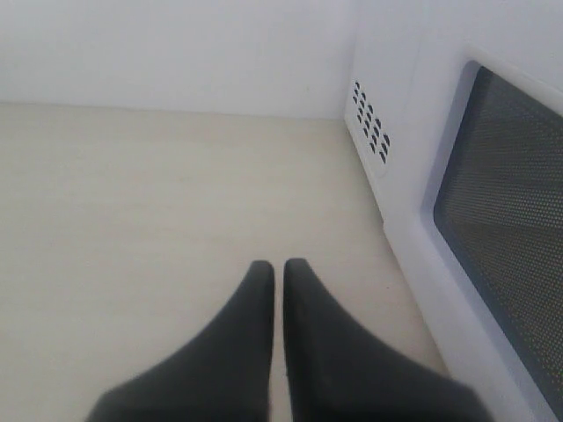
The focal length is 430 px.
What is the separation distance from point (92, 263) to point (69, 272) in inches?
0.74

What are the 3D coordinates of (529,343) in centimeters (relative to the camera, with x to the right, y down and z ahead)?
(12.9, 7.9, 22.7)

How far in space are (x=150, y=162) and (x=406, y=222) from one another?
309 mm

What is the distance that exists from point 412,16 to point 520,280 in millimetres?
250

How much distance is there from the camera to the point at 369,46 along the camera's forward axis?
51.4 centimetres

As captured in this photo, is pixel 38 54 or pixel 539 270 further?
pixel 38 54

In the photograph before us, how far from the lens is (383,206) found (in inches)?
16.16

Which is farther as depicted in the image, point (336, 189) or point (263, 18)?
point (263, 18)

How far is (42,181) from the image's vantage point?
47.0cm

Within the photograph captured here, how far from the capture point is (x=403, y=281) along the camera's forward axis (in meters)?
0.38

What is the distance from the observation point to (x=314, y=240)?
0.42 meters

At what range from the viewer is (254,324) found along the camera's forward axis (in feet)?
0.26

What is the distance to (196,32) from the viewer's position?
575 millimetres

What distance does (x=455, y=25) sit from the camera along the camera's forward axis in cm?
30.3

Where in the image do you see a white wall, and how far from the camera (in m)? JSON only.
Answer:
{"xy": [177, 53], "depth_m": 0.591}

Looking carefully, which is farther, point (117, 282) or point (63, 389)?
point (117, 282)

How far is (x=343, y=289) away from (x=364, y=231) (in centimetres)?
8.5

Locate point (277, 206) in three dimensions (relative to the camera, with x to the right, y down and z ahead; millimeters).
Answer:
(-2, 16, 462)
